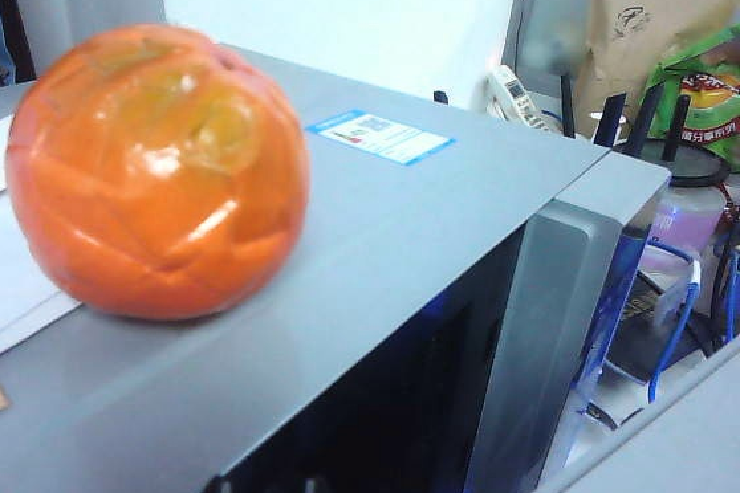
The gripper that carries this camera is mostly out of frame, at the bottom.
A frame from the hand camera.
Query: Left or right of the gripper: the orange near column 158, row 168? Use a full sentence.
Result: Horizontally, the orange near column 158, row 168 is offset from the gripper to the left.
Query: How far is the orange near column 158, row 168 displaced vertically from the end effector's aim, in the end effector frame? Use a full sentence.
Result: The gripper's vertical error to the orange near column 158, row 168, expressed in its own frame, is 3.0 cm up.
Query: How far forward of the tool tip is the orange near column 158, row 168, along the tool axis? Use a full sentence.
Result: The forward distance from the fingertips along the tool axis to the orange near column 158, row 168 is 6.0 cm.
